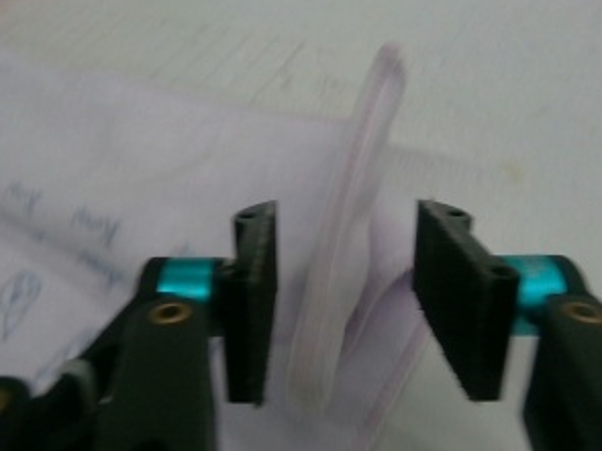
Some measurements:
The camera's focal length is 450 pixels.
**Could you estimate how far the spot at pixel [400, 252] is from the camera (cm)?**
14.3

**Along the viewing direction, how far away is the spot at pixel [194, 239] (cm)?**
17.6

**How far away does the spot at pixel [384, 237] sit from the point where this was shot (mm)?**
151

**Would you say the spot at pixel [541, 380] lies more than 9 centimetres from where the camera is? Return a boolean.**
False

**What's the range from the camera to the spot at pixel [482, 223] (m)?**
0.151

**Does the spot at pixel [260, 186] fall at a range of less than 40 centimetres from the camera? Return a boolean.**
True

